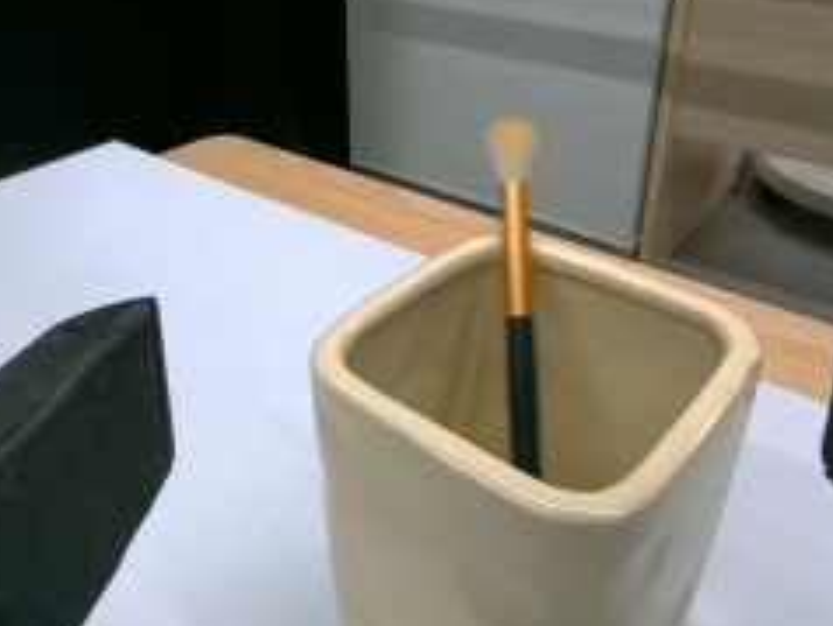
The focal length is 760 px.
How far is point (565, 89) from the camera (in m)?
1.453
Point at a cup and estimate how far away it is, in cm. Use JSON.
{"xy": [519, 578], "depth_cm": 13.7}
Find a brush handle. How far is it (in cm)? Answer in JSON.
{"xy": [519, 326], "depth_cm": 18.5}
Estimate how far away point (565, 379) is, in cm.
21.4
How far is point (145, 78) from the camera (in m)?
1.410
